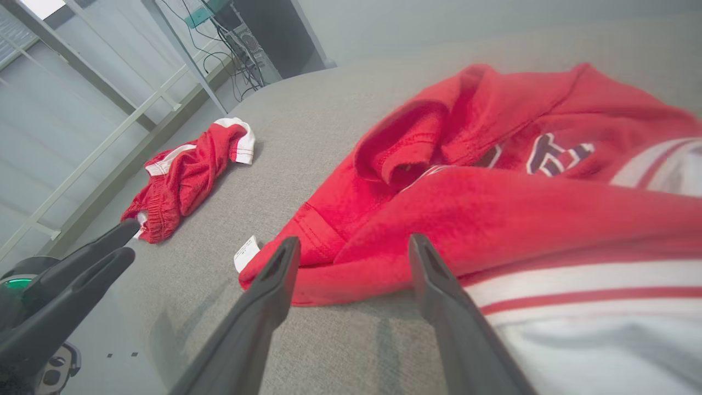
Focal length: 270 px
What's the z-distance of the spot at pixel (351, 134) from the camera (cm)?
29.0

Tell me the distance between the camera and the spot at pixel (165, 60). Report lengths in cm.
152.0

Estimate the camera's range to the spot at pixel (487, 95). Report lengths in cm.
15.8

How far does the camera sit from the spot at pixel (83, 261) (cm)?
17.2

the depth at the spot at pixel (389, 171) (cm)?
15.9

